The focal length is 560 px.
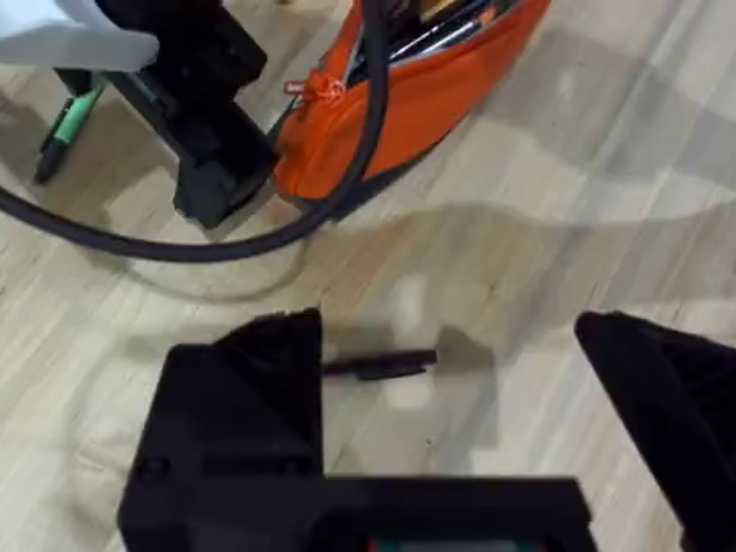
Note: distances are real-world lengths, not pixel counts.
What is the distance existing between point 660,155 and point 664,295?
0.361 ft

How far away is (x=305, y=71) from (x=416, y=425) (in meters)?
0.262

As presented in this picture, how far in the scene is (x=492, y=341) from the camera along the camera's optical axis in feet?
1.290

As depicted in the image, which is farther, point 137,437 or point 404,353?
point 404,353

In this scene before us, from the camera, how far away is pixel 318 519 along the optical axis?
0.096 metres

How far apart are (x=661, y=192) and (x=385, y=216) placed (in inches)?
8.55

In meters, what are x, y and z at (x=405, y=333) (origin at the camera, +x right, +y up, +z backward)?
(0.025, -0.039, -0.382)

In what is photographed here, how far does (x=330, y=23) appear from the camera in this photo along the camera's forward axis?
41.9 centimetres

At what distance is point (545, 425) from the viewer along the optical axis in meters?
0.388

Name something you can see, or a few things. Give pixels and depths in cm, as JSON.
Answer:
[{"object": "black pen", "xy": [377, 365], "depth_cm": 36.6}]

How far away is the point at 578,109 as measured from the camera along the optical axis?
44.6 centimetres

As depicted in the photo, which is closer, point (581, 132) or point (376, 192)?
point (376, 192)

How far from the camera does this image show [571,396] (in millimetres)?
396

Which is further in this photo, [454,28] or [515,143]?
[515,143]

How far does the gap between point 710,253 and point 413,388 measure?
0.254 meters

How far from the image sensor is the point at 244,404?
0.122 meters

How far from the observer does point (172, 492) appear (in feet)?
0.332

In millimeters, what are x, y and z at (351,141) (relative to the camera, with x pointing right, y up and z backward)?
(-10, 78, -325)
